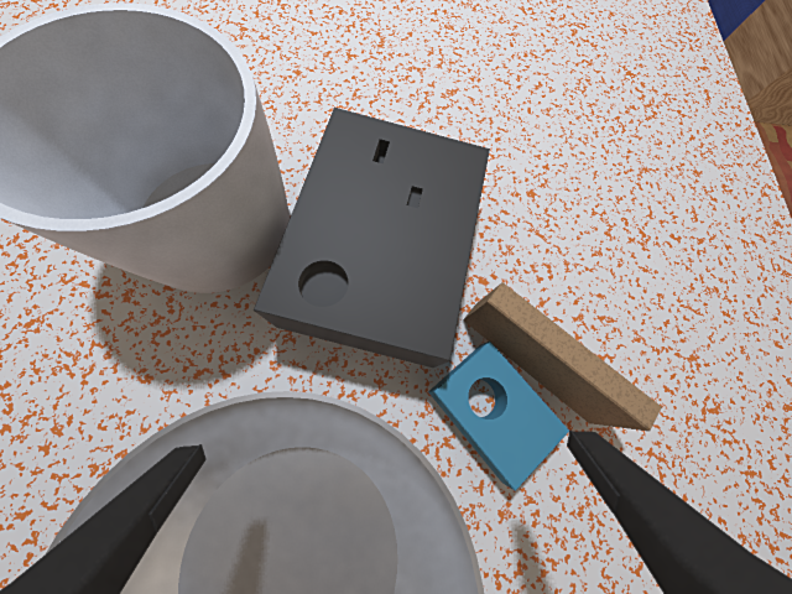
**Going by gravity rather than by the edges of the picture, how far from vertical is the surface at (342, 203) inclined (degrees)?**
Around 90°

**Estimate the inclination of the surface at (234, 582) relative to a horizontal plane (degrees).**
Around 0°

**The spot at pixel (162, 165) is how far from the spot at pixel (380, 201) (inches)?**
Around 5 in

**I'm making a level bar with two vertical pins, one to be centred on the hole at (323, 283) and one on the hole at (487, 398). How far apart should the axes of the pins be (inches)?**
Around 4 in

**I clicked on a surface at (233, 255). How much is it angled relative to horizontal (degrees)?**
Around 85°

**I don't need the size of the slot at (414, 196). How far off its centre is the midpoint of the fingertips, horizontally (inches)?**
Around 5 in

